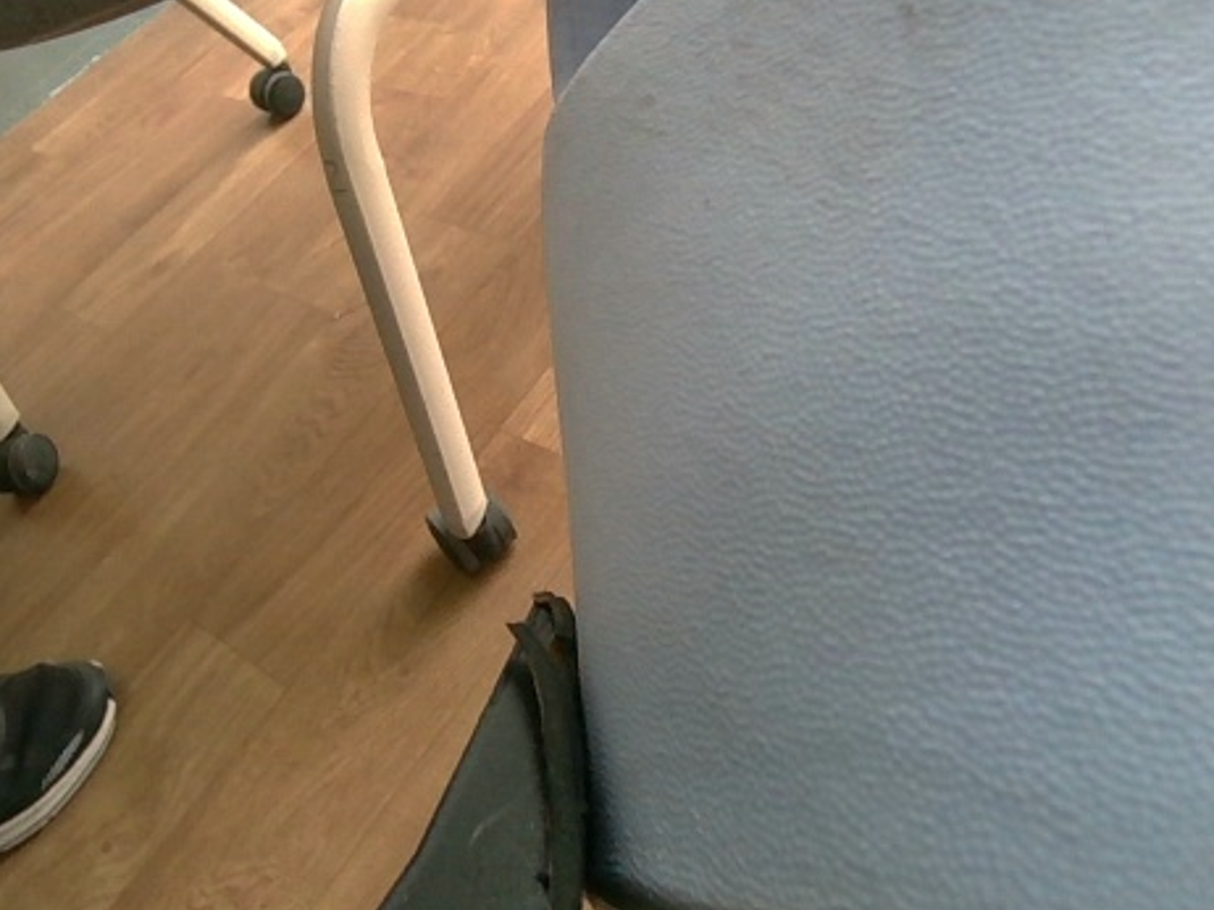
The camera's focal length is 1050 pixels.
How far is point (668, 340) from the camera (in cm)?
7.4
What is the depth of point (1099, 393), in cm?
5.8
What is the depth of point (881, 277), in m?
0.064
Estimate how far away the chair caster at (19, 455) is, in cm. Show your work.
Actual span: about 5.6 cm
Edge pixels: (19, 427), (19, 493)
Span in the image = 493 - 427 = 66 px
Distance = focal length * actual span / span in the image = 1050 * 5.6 / 66 = 89.1 cm
